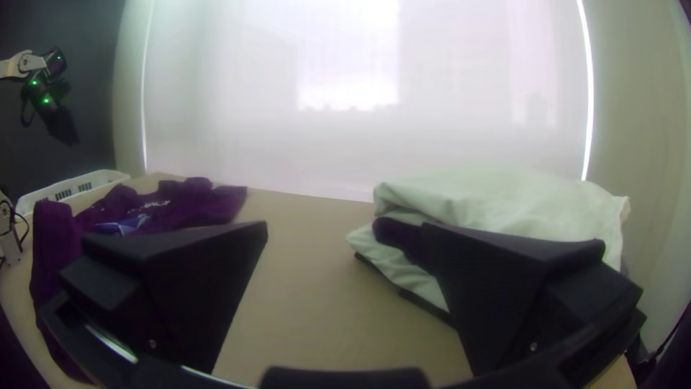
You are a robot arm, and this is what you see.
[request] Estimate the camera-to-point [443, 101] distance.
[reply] Looks like 585 mm.
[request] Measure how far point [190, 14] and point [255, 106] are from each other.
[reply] Just about 595 mm.
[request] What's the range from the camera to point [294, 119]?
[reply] The depth is 709 mm.
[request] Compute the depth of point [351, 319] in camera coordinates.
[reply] About 225 mm.
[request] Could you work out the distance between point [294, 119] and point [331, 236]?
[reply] Roughly 415 mm in a straight line.
